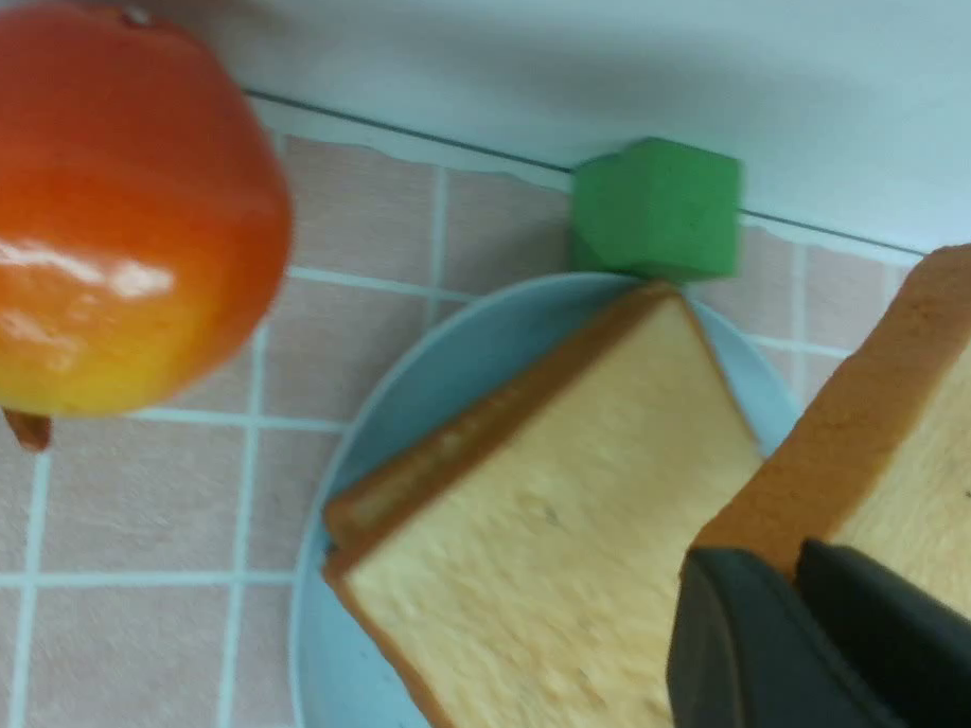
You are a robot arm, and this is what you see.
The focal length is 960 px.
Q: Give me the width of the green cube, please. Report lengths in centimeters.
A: 5.0
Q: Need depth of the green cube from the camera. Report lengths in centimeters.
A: 26.3
